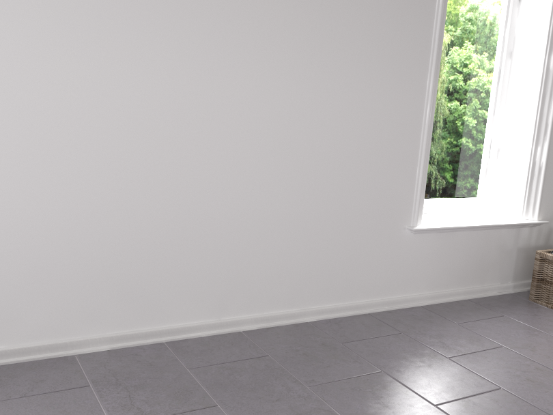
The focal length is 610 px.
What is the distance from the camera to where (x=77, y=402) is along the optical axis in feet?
5.68

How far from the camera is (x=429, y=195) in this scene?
10.0 feet

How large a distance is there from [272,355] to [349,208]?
2.30ft

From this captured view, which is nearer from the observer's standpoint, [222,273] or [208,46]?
[208,46]

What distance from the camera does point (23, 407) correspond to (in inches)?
66.4

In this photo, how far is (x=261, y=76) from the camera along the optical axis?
2.18m

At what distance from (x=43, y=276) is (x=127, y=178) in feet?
1.33

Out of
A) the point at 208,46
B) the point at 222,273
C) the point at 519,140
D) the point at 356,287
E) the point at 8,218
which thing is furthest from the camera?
the point at 519,140

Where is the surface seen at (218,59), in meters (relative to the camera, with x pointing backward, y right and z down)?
(-2.09, -0.20, -0.51)

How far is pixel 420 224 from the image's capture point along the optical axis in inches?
107

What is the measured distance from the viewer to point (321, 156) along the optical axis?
2372 millimetres

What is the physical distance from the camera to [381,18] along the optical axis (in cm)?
239

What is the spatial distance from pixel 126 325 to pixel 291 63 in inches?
43.6

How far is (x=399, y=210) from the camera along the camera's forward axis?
262cm

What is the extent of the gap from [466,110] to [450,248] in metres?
0.76

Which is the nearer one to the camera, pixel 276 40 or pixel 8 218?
pixel 8 218

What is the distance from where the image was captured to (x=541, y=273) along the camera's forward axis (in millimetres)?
2919

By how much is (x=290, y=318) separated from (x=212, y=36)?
3.70 feet

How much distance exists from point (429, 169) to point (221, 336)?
55.5 inches

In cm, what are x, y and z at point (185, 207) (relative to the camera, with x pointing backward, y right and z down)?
(-214, -32, 0)

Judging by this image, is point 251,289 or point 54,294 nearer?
point 54,294

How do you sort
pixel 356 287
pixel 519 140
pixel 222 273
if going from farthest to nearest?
pixel 519 140
pixel 356 287
pixel 222 273

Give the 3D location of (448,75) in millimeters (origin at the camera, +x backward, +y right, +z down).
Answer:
(-2971, 855, -655)
